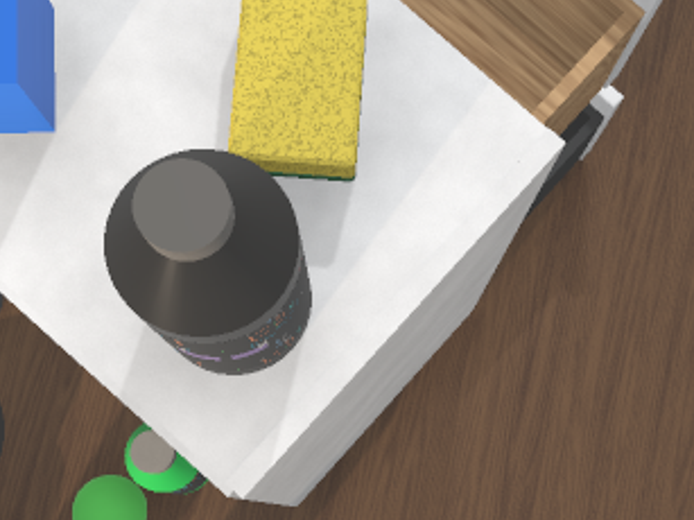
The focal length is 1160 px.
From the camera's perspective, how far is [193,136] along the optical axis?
53.9cm

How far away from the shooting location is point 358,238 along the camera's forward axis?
20.81 inches

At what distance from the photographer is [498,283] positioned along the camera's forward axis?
980 millimetres

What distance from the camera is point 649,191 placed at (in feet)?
3.271

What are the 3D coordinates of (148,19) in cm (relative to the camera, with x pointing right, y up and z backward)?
(-9.1, 11.0, -55.2)

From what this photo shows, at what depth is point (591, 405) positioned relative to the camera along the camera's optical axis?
0.957m

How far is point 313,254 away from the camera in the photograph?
52.7 cm

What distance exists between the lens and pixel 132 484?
0.911 meters

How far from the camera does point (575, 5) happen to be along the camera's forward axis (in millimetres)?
626

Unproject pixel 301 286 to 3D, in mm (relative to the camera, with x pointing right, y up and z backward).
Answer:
(-17, -10, -449)

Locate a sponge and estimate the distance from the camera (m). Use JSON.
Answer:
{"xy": [299, 75], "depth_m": 0.517}
